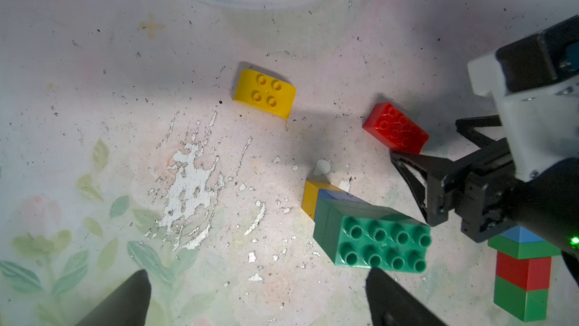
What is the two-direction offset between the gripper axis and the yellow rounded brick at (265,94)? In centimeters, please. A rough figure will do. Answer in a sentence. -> The alignment correction needed for the yellow rounded brick at (265,94) in the gripper's own frame is 1 cm right and 3 cm up.
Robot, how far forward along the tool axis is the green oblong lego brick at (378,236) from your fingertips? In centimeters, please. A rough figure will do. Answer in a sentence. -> The axial distance from the jaws to the green oblong lego brick at (378,236) is 4 cm.
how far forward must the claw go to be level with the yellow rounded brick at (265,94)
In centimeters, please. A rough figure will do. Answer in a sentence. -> Along the tool axis, the yellow rounded brick at (265,94) sits beyond the tool tip by 16 cm.
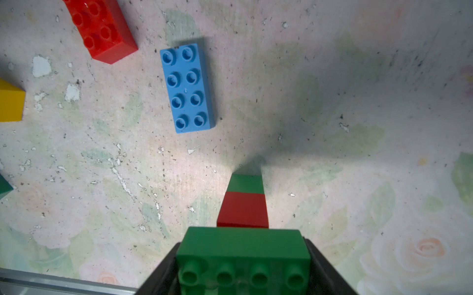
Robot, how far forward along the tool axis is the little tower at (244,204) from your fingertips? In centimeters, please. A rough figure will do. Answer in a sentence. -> The axial distance from the jaws to the little tower at (244,204) is 3 cm.
